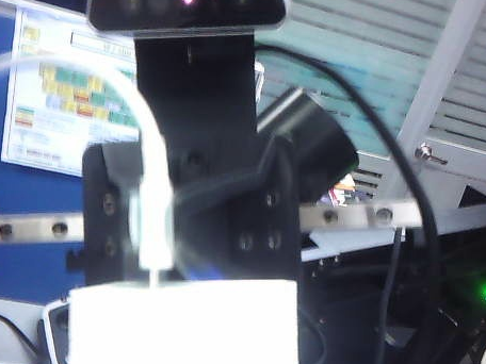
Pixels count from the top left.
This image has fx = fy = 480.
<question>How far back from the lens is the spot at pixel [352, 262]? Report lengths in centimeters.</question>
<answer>The camera is 33.4 cm from the spot at pixel [352, 262].</answer>
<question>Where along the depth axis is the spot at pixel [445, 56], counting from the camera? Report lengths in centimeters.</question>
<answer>About 183.4 cm.</answer>
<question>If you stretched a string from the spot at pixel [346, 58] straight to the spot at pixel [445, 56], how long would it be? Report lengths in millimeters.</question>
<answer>Roughly 365 mm in a straight line.</answer>
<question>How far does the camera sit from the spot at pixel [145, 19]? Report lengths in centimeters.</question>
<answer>Roughly 17.9 cm.</answer>
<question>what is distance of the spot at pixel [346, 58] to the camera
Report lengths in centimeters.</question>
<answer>182.1 cm.</answer>
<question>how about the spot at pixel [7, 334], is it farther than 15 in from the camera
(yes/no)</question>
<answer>yes</answer>
